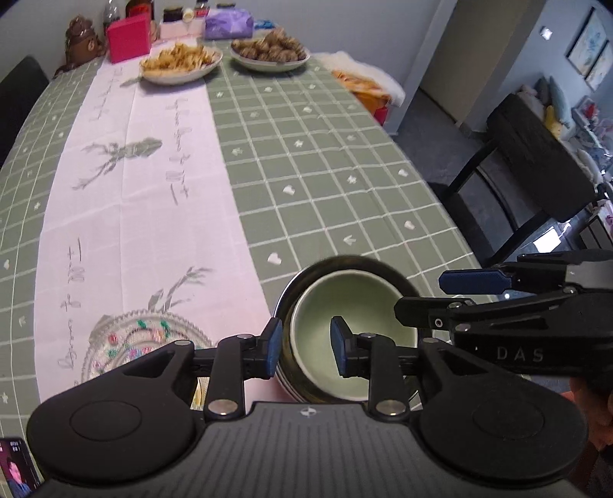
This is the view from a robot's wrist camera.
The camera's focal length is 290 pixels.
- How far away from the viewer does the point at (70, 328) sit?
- 23 cm.
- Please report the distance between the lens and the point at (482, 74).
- 163 cm.
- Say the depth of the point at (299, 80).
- 55 cm.
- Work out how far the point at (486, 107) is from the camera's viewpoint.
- 184 cm.
